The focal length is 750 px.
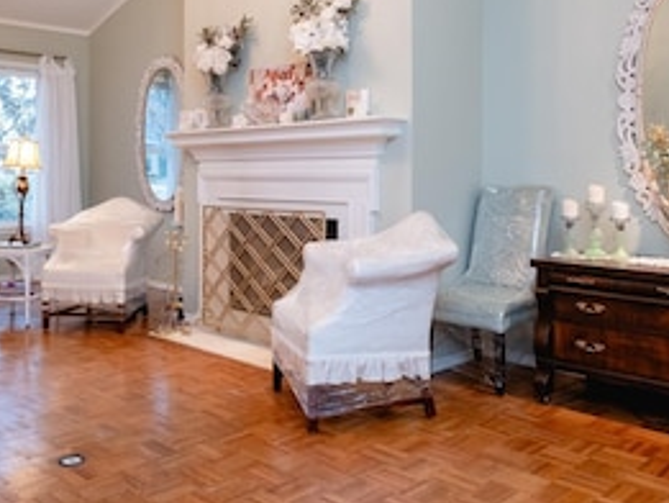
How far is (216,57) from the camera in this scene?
16.2 feet

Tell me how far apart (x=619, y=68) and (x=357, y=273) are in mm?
2025

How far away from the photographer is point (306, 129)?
4385mm

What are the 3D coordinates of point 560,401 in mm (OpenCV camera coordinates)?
(1118, 732, 4027)

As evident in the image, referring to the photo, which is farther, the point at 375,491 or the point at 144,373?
the point at 144,373

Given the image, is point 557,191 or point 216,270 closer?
point 557,191

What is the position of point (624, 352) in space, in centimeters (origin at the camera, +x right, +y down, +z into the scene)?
(133, 45, 371)

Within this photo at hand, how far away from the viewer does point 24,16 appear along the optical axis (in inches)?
284

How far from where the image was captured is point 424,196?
13.9 feet

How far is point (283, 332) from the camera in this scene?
3741mm

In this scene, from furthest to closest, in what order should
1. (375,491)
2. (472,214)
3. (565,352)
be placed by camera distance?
(472,214)
(565,352)
(375,491)

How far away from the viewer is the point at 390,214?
4272mm

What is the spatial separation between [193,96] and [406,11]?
202 centimetres

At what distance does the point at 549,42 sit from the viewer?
443 cm

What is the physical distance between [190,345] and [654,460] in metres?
2.82

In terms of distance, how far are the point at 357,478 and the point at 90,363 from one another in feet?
7.14

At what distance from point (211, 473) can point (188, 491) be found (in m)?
0.18

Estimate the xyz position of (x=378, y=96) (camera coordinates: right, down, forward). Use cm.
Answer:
(24, -90, 428)

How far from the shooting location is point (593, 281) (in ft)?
12.3

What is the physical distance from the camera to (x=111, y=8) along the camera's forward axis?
752cm

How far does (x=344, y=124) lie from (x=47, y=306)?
284cm

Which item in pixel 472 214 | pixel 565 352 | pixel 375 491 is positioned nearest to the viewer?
pixel 375 491

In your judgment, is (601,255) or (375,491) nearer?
(375,491)
